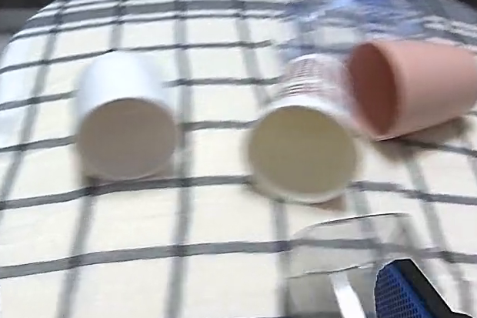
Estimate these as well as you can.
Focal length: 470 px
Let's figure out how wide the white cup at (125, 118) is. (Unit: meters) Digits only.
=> 0.058
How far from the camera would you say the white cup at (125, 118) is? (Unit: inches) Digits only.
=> 10.9
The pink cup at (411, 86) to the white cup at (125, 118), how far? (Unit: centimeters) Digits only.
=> 19.6
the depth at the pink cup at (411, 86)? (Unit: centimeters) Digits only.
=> 30.1
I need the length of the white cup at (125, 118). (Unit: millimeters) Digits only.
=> 84
